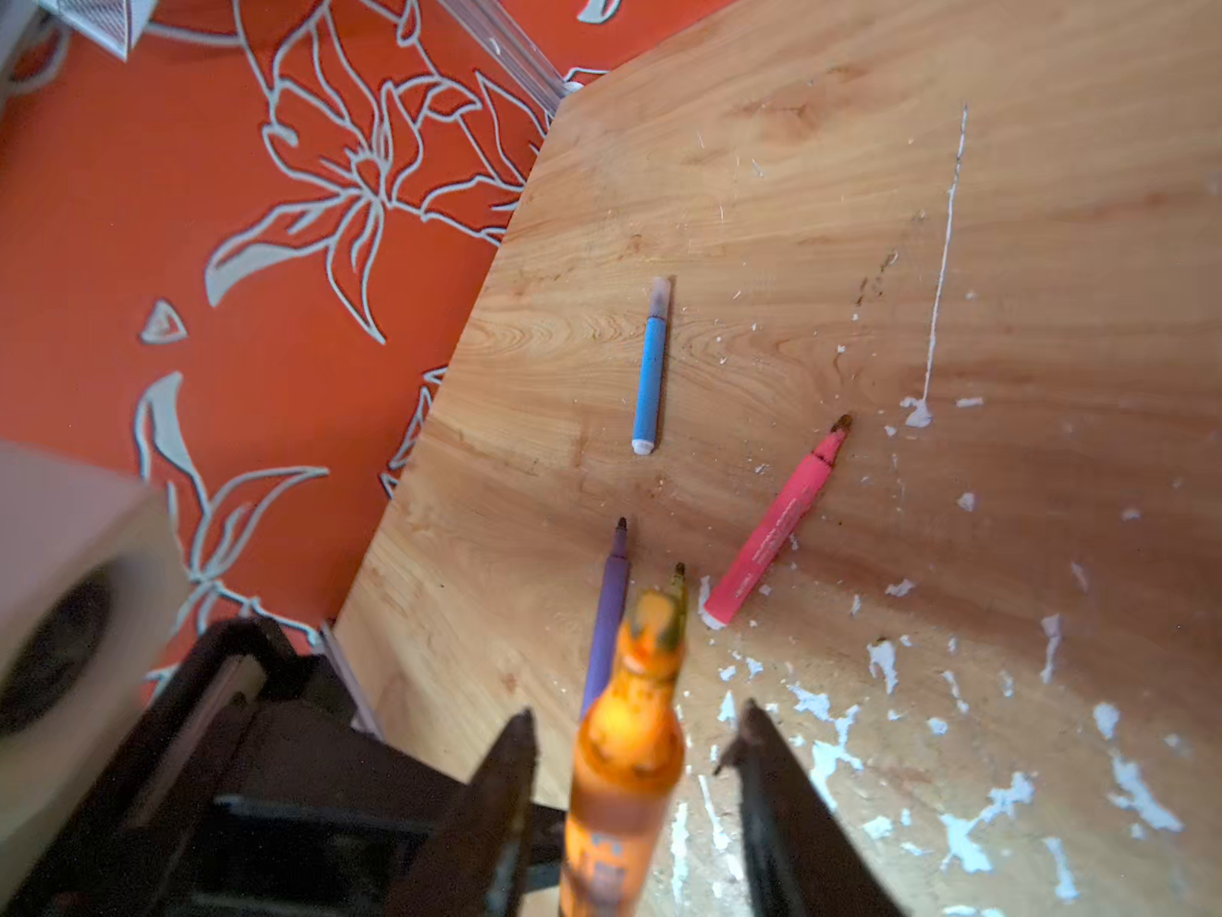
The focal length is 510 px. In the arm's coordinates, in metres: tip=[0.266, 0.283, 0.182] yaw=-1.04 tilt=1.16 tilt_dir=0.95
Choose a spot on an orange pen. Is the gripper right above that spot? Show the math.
Orange pen: at (632, 737)
Spot straight below the gripper: (922, 747)
Gap right in the image ≈ 0.024 m, after correcting for the viewing angle (in raw pixels, the point is left of the landing spot)
Gap up in the image ≈ -0.001 m
Image right, in the arm's axes = (cos(yaw), sin(yaw)) = (cos(-1.04), sin(-1.04)) = (0.506, -0.862)
Image up, in the arm's axes = (-sin(yaw), cos(yaw)) = (0.862, 0.506)
Move = gap right × image right + gap up × image up = 0.024 × (0.506, -0.862) + (-0.001) × (0.862, 0.506) = (0.011, -0.021) m
New position = tip + move = (0.266, 0.283) + (0.011, -0.021) = (0.277, 0.262) m
Length of the move = √(0.011² + (-0.021)²) = 0.024 m
Lined up (within 0.02 m)? 0.024 ≥ 0.02, so no
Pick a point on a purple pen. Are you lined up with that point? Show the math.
Purple pen: at (616, 568)
Spot straight below the gripper: (922, 747)
Gap right in the image ≈ -0.152 m
Gap up in the image ≈ 0.096 m
Image right, in the arm's axes = (cos(yaw), sin(yaw)) = (cos(-1.04), sin(-1.04)) = (0.506, -0.862)
Image up, in the arm's axes = (-sin(yaw), cos(yaw)) = (0.862, 0.506)
Move = gap right × image right + gap up × image up = -0.152 × (0.506, -0.862) + 0.096 × (0.862, 0.506) = (0.006, 0.180) m
New position = tip + move = (0.266, 0.283) + (0.006, 0.180) = (0.272, 0.463) m
Length of the move = √(0.006² + 0.180²) = 0.180 m
Lined up (within 0.02 m)? 0.180 ≥ 0.02, so no
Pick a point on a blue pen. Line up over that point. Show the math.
Blue pen: at (651, 374)
Spot straight below the gripper: (922, 747)
Gap right in the image ≈ -0.118 m
Gap up in the image ≈ 0.220 m
Image right, in the arm's axes = (cos(yaw), sin(yaw)) = (cos(-1.04), sin(-1.04)) = (0.506, -0.862)
Image up, in the arm's axes = (-sin(yaw), cos(yaw)) = (0.862, 0.506)
Move = gap right × image right + gap up × image up = -0.118 × (0.506, -0.862) + 0.220 × (0.862, 0.506) = (0.130, 0.213) m
New position = tip + move = (0.266, 0.283) + (0.130, 0.213) = (0.396, 0.496) m
Length of the move = √(0.130² + 0.213²) = 0.250 m
Lined up to begin with (within 0.02 m)? 0.250 ≥ 0.02, so no
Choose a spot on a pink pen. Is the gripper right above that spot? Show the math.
Pink pen: at (794, 501)
Spot straight below the gripper: (922, 747)
Gap right in the image ≈ -0.029 m
Gap up in the image ≈ 0.101 m
Image right, in the arm's axes = (cos(yaw), sin(yaw)) = (cos(-1.04), sin(-1.04)) = (0.506, -0.862)
Image up, in the arm's axes = (-sin(yaw), cos(yaw)) = (0.862, 0.506)
Move = gap right × image right + gap up × image up = -0.029 × (0.506, -0.862) + 0.101 × (0.862, 0.506) = (0.072, 0.076) m
New position = tip + move = (0.266, 0.283) + (0.072, 0.076) = (0.338, 0.359) m
Length of the move = √(0.072² + 0.076²) = 0.105 m
Lined up (within 0.02 m)? 0.105 ≥ 0.02, so no
